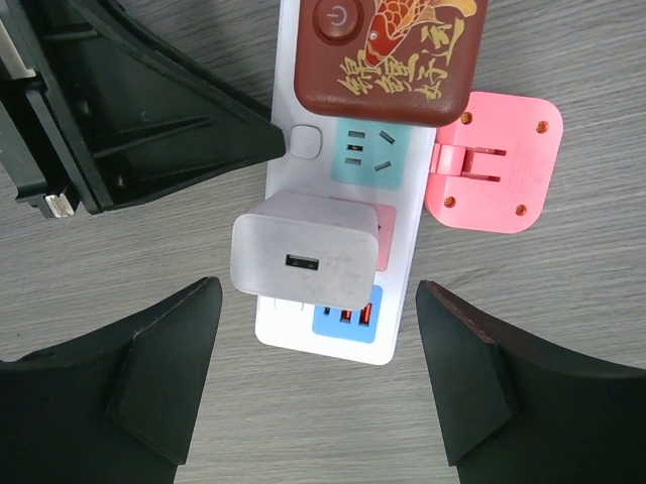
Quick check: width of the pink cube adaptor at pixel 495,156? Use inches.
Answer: 2.2 inches, roughly.
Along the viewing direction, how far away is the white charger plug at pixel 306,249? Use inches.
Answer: It's roughly 5.6 inches from the lens.
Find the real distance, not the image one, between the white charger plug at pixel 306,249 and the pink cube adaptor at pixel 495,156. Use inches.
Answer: Straight line: 4.1 inches.
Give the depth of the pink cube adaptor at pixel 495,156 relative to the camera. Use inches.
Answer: The pink cube adaptor at pixel 495,156 sits about 7.3 inches away.
